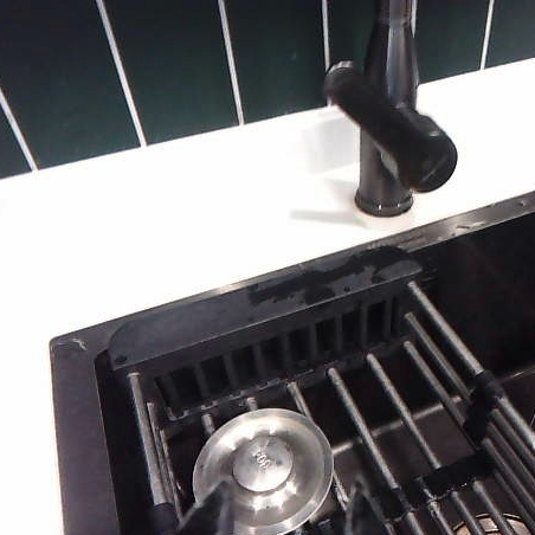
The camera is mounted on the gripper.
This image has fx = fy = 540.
- fingertips → the faucet at 408,154: 11.0 inches
